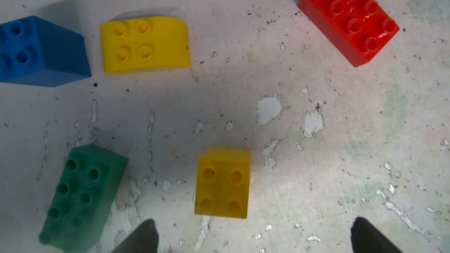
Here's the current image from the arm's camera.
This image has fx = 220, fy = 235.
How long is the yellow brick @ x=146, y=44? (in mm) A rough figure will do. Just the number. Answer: 60
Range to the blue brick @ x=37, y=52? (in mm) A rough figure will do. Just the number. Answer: 138
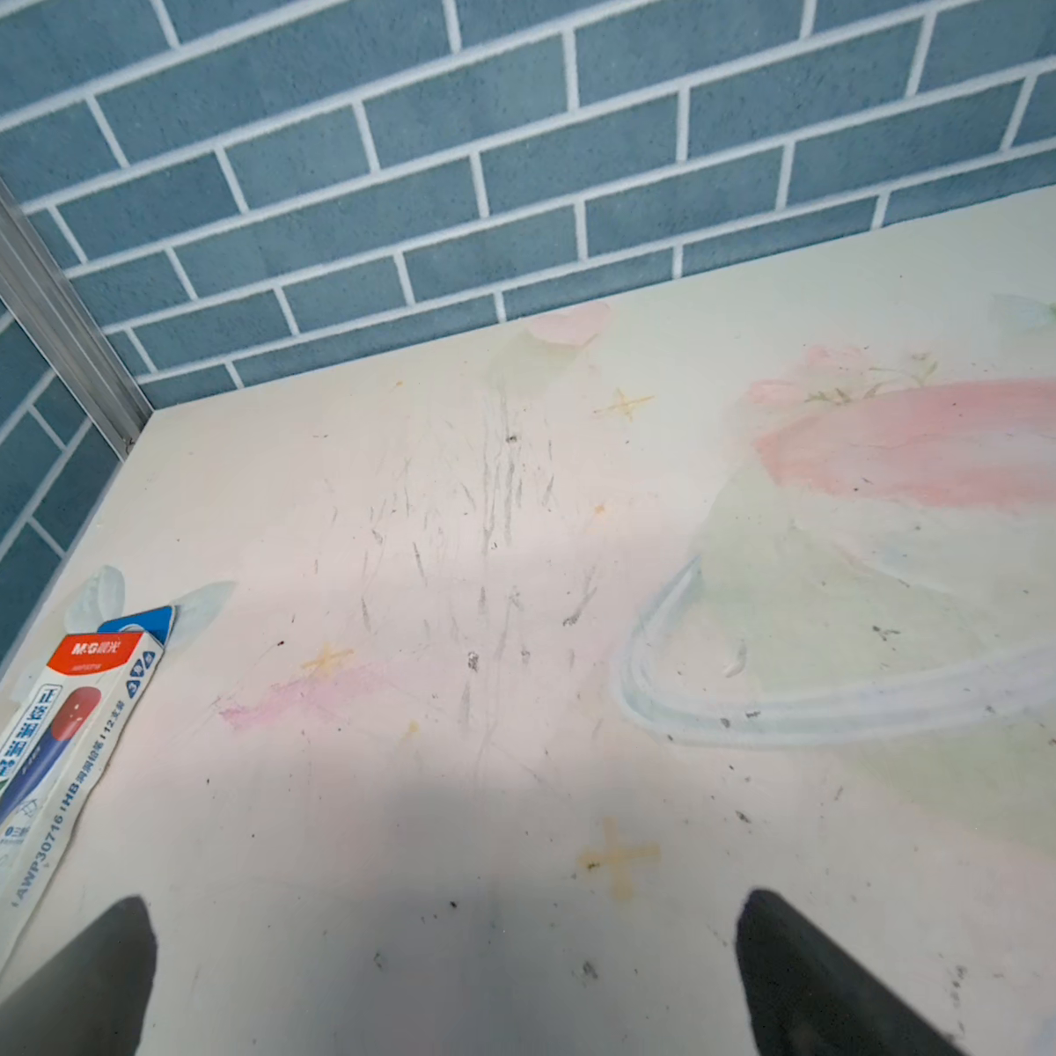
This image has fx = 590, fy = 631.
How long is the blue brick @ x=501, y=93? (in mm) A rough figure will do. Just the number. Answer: 120
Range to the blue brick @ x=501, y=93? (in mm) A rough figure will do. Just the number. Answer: 359
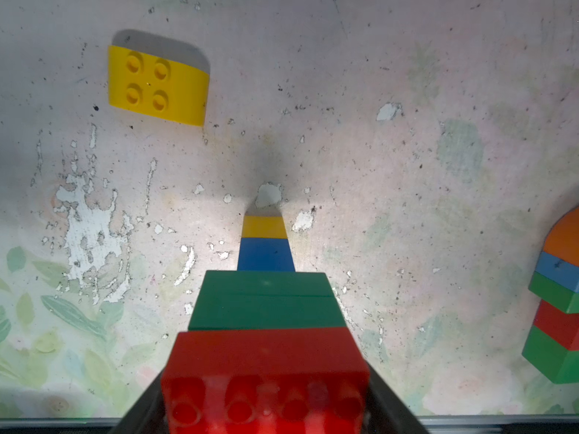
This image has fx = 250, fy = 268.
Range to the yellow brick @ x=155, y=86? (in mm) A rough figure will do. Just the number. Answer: 155
